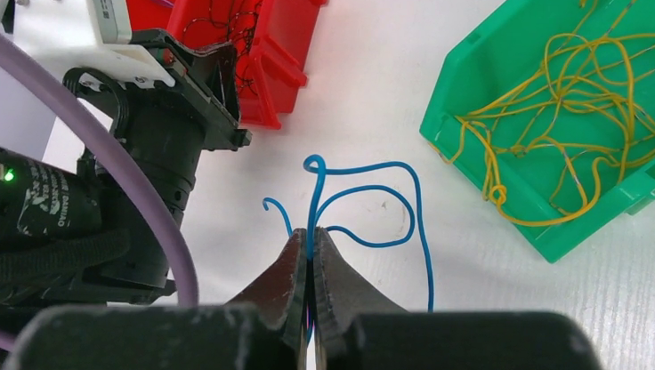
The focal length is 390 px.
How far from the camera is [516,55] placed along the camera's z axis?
250 millimetres

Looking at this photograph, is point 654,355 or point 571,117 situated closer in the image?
point 654,355

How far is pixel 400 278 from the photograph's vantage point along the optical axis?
0.289m

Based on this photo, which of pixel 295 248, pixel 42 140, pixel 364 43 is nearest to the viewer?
pixel 295 248

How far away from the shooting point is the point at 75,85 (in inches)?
7.84

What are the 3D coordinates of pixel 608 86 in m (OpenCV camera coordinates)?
(0.181, -0.063, 0.252)

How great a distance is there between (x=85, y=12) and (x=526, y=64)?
0.858ft

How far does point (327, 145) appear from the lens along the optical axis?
13.76 inches

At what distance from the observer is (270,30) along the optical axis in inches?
12.51

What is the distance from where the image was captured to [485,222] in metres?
0.271

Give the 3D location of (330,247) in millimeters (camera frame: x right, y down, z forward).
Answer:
(1, 19, 118)

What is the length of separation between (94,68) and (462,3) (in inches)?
10.98

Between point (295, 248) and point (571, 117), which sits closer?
point (295, 248)

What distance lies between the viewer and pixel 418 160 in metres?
0.305

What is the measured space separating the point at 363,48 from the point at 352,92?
44 millimetres

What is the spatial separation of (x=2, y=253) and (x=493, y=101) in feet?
0.939

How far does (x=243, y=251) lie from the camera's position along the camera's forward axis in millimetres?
365
